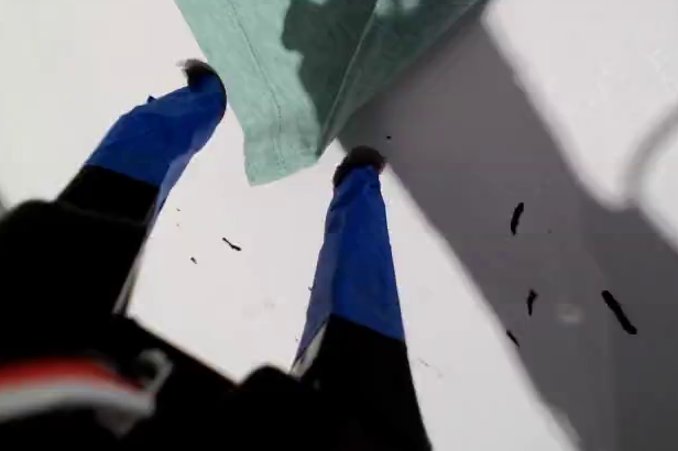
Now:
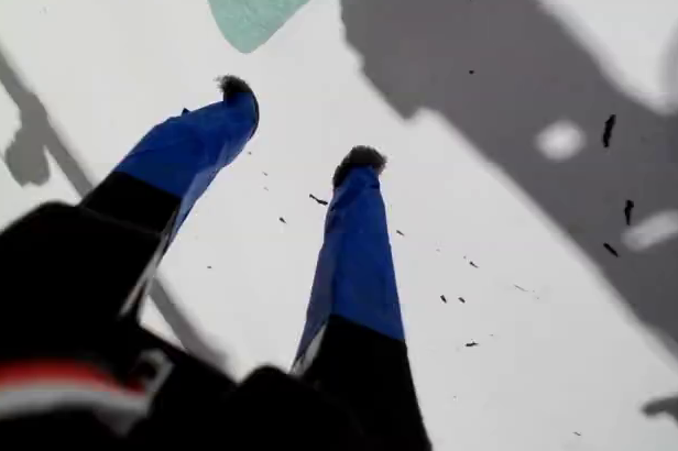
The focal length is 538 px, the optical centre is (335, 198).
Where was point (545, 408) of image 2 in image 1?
out of view
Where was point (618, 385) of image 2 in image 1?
out of view
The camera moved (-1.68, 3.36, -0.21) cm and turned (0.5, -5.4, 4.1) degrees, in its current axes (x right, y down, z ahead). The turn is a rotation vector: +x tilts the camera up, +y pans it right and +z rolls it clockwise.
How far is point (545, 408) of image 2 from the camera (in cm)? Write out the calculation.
Same point in image 1: out of view, so can't triangulate
Depth by eye ≈ 22.7 cm
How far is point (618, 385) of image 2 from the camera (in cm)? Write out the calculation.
Same point in image 1: out of view, so can't triangulate
Depth by eye ≈ 20.1 cm
